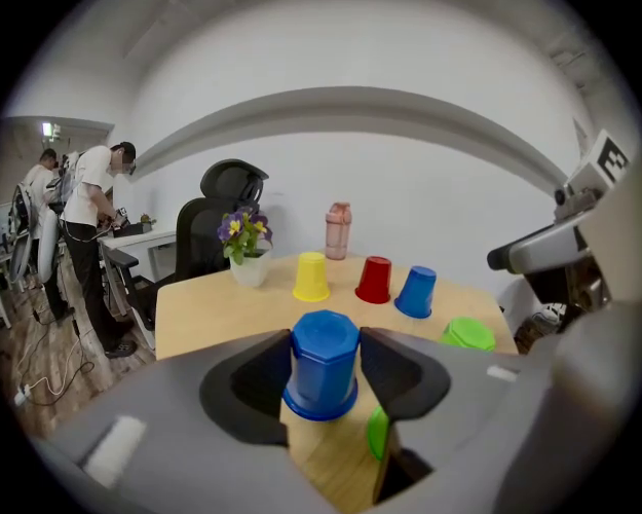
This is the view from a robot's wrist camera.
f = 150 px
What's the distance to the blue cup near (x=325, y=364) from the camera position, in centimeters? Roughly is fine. The depth is 8 cm.
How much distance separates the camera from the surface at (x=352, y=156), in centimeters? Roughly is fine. Depth: 68 cm.
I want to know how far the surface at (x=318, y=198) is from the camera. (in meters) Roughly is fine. That's 0.77 m.
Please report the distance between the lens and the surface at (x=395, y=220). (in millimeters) Approximately 709 mm.
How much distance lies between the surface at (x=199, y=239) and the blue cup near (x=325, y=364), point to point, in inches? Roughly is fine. It's about 23 in.
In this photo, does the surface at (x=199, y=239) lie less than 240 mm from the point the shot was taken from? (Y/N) N.
